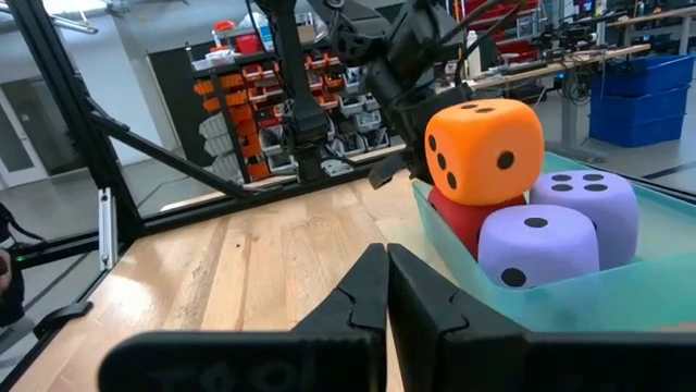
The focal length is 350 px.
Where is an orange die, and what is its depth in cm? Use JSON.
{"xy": [484, 135], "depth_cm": 27.7}
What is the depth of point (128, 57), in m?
4.367
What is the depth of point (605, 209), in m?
0.276
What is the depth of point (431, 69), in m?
0.411
